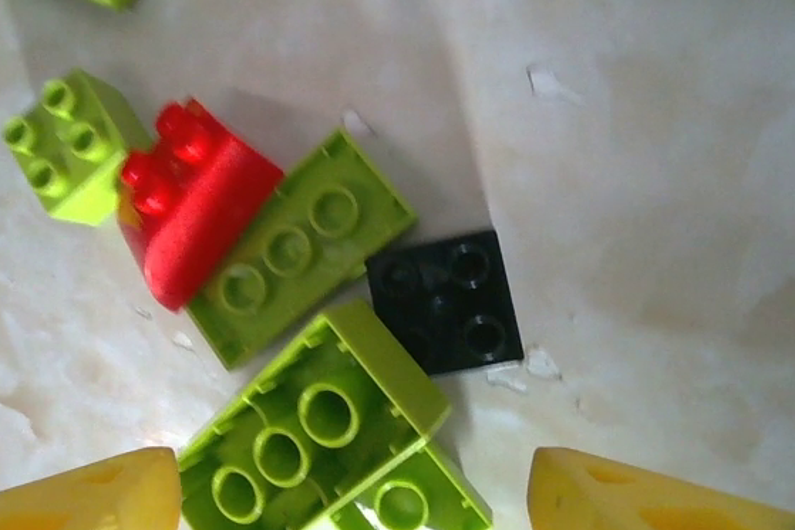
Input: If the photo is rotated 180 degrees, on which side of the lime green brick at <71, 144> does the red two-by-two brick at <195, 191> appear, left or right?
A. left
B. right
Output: A
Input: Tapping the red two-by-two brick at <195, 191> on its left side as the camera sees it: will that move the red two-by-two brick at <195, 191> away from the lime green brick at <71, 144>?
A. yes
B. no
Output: A
